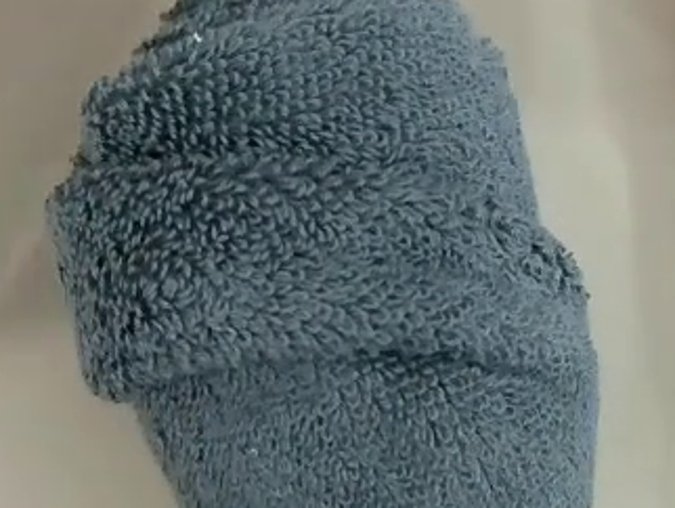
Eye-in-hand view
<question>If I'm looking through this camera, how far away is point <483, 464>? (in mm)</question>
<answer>88</answer>
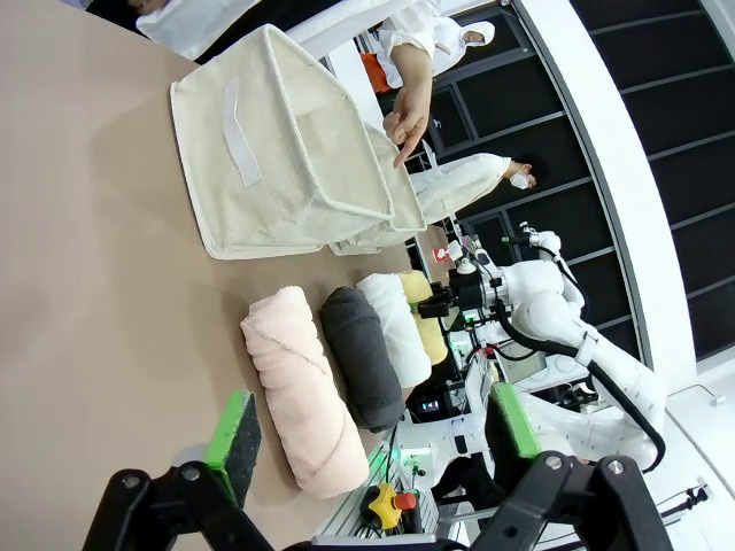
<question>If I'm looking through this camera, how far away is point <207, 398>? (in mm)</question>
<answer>334</answer>
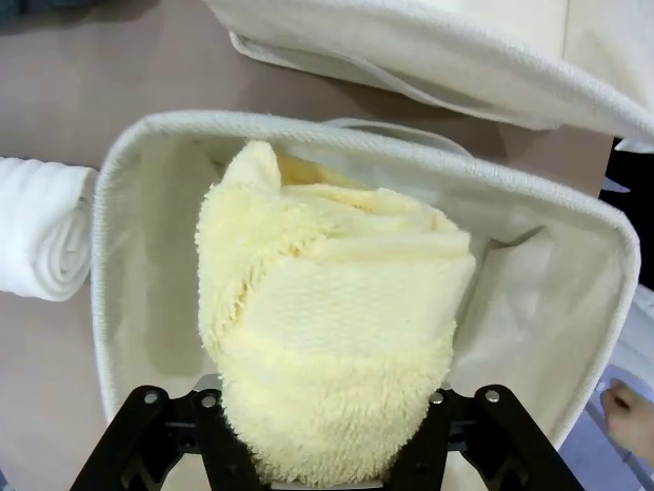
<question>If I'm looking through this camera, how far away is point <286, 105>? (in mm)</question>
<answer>215</answer>
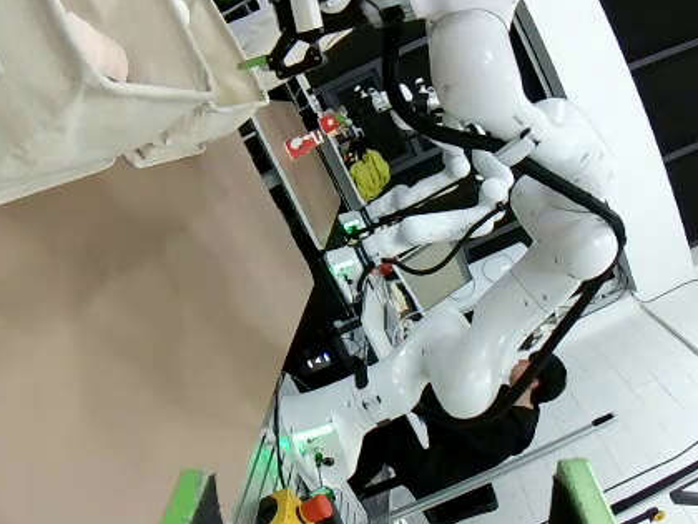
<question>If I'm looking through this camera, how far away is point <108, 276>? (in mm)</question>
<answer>483</answer>
